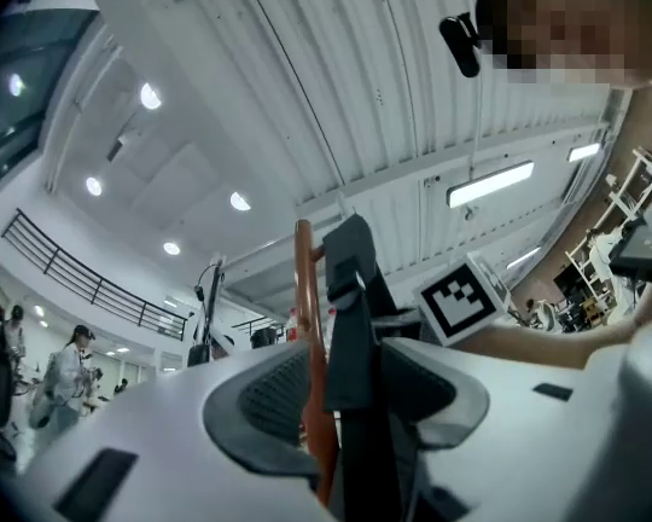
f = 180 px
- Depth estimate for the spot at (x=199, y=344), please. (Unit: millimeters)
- About 485 mm.
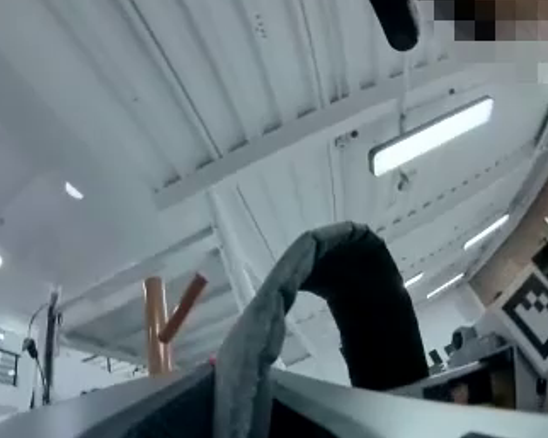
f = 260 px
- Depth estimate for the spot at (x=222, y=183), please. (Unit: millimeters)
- About 1486 mm.
